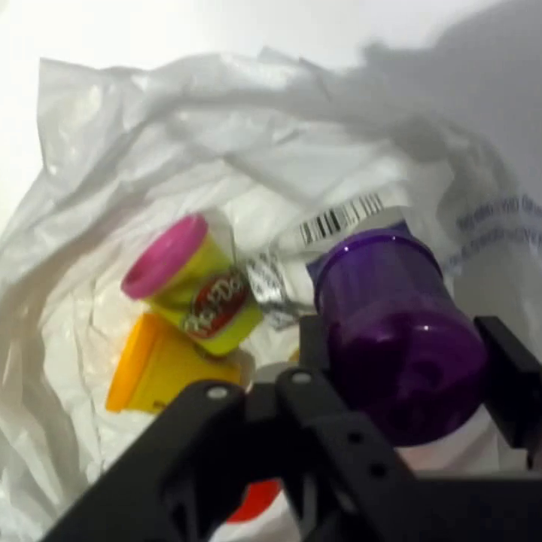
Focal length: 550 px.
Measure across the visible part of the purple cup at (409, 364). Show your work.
Real size ≈ 7.1 cm
Opposite edges: (337, 245), (451, 433)
Apparent size = √((451 − 337)² + (433 − 245)²) = 220 px
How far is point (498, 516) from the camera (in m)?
0.087
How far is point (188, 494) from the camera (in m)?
0.095
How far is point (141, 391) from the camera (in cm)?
25.9
